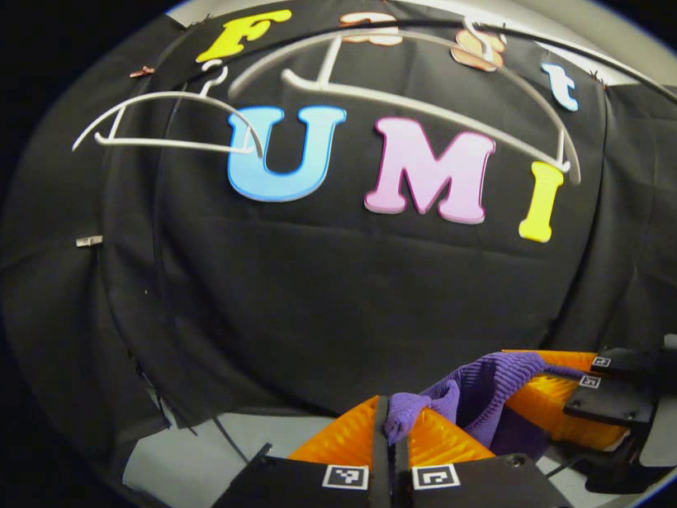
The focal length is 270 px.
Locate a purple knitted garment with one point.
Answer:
[481, 387]

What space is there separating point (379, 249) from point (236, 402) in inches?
33.67

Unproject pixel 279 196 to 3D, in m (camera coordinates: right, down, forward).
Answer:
(-0.163, -0.177, 0.690)

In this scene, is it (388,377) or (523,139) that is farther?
(388,377)

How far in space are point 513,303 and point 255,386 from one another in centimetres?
98.1

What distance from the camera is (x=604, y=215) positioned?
57.9 centimetres

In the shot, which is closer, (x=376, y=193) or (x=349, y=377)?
(x=376, y=193)

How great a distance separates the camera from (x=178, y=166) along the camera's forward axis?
66.0 centimetres

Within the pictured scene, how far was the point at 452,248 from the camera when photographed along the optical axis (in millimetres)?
681

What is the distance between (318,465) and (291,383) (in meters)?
0.90

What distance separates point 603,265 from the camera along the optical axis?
1.977 feet

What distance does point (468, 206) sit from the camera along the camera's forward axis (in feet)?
2.19

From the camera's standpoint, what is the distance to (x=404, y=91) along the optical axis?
0.61 metres

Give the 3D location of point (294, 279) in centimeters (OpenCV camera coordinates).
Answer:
(-12.5, 7.9, 73.2)

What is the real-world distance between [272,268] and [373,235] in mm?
296

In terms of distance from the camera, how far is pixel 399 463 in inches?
2.54

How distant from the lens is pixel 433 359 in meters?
0.79
